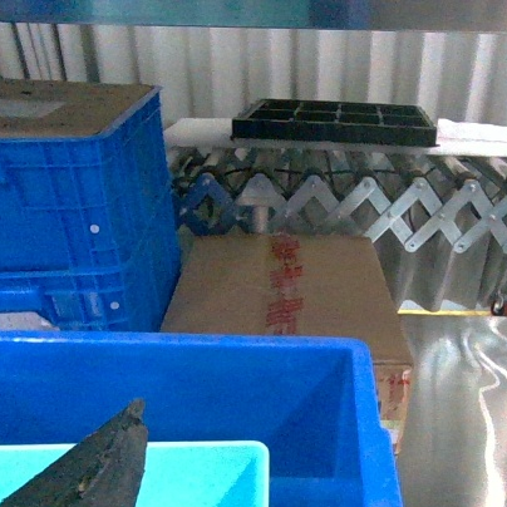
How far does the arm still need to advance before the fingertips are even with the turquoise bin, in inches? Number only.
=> 9.1
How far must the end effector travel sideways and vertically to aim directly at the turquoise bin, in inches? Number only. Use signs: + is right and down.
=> -4.8, +12.3
